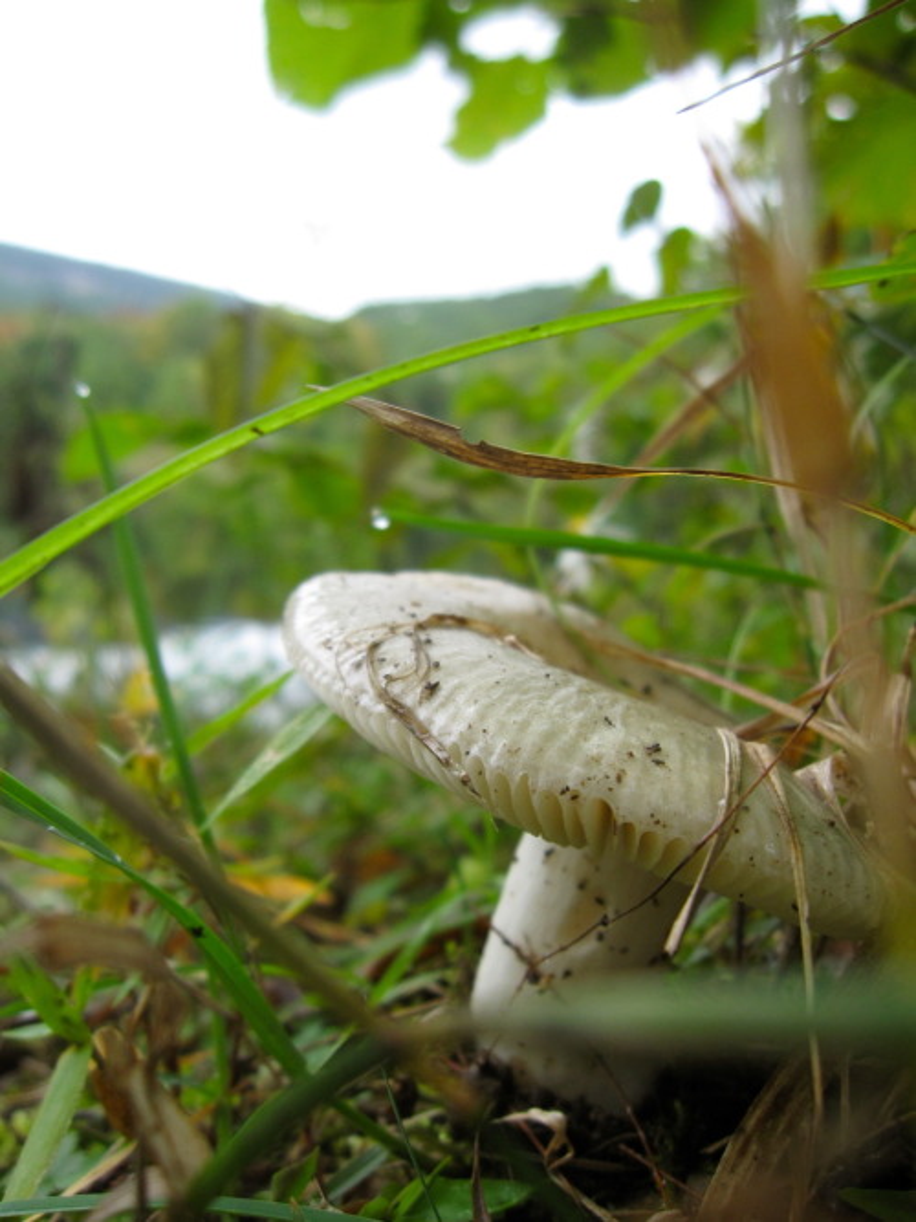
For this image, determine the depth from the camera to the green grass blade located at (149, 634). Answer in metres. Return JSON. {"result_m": 0.198}
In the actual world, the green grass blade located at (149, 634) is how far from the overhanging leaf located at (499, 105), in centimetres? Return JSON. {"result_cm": 18.8}
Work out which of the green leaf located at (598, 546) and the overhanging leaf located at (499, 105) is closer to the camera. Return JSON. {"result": "green leaf"}
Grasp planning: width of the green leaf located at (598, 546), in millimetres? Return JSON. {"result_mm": 3}
